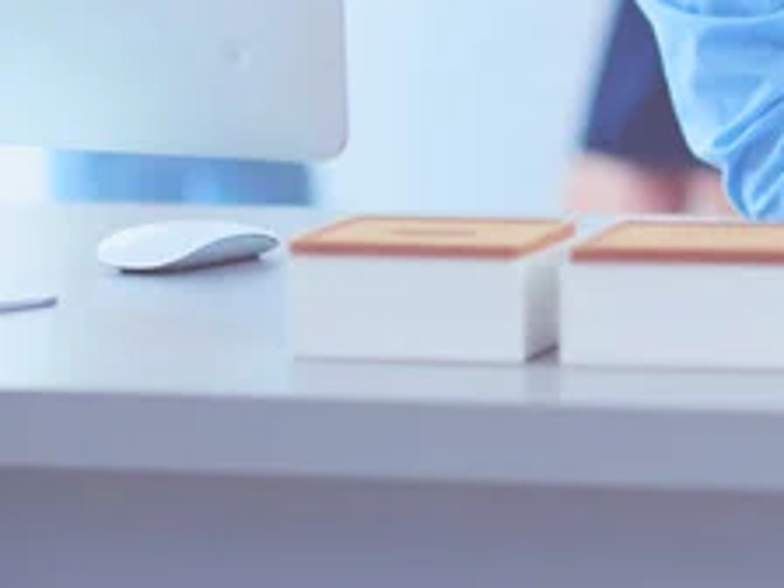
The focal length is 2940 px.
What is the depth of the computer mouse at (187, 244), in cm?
156.3
